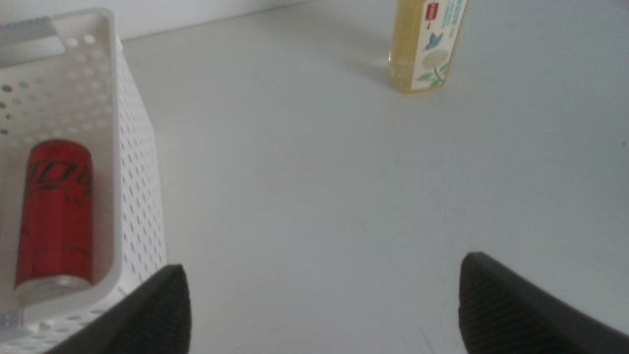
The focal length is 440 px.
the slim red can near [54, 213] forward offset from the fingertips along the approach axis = 8.8 in
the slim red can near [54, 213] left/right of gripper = left
